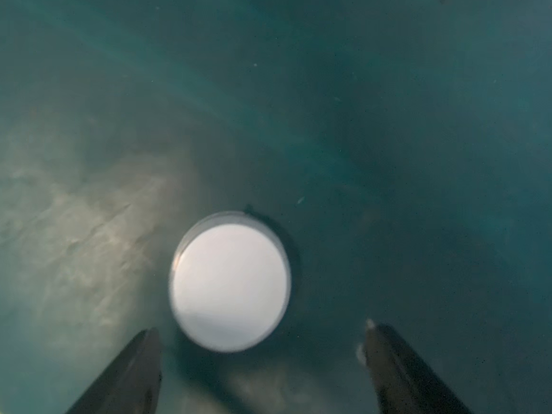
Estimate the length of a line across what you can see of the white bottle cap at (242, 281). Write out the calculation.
Physical size ≈ 4.1 cm
Endpoints: (168, 281), (291, 281)
Size in the image = 291 − 168 = 123 px
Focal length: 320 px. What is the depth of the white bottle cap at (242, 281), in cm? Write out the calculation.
Distance from the camera = focal length × physical size ÷ size in the image = 320 × 4.1 ÷ 123 = 10.7 cm
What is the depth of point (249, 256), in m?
0.11
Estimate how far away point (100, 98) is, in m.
0.11
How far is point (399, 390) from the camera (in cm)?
8.1
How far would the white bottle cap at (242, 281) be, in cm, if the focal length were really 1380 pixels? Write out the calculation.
Distance from the camera = focal length × physical size ÷ size in the image = 1380 × 4.1 ÷ 123 = 46.0 cm
